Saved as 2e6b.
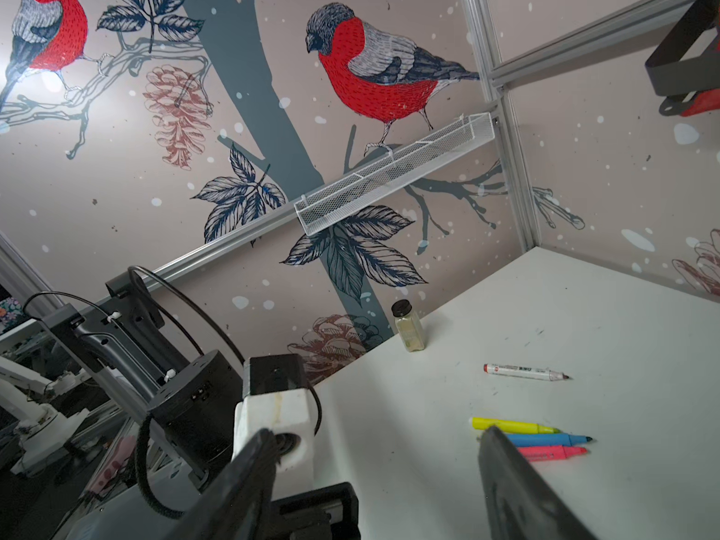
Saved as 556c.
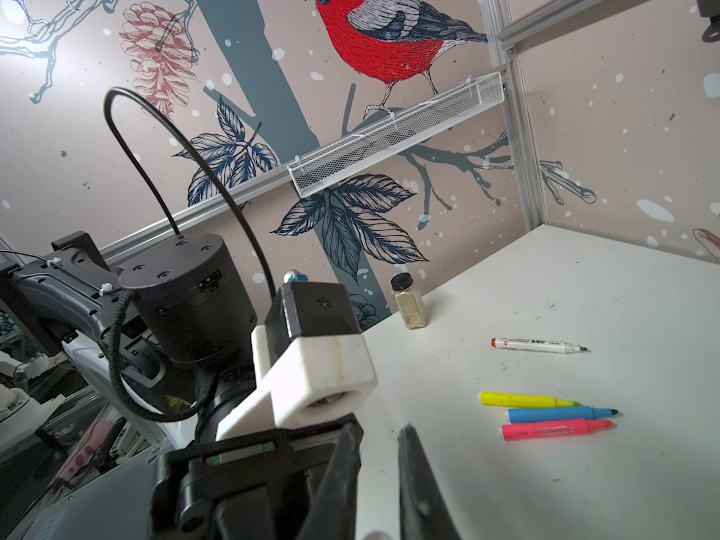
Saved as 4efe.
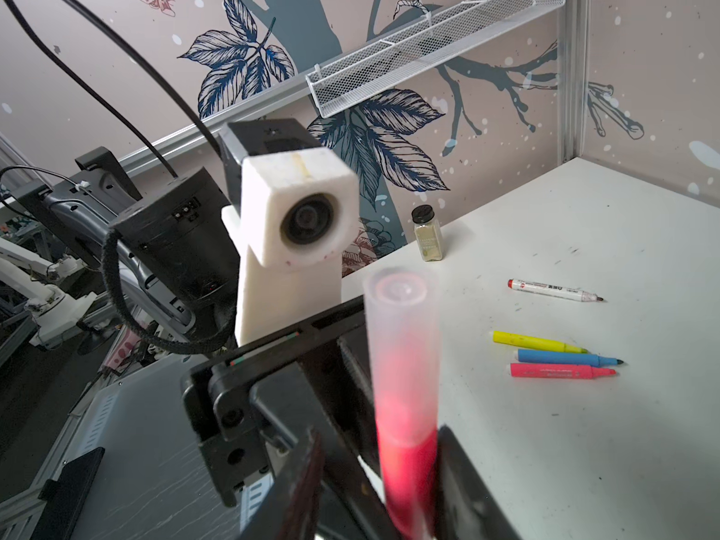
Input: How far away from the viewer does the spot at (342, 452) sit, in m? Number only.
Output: 0.102
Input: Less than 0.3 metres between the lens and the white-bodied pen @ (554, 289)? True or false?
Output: False.
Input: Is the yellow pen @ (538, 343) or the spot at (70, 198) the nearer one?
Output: spot at (70, 198)
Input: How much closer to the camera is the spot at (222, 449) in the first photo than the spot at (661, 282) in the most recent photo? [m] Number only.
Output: 0.187
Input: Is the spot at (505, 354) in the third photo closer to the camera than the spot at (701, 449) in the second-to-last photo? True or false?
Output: False.
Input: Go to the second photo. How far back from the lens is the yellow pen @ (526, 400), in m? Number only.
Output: 0.400
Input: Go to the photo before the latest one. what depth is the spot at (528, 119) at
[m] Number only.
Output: 0.707
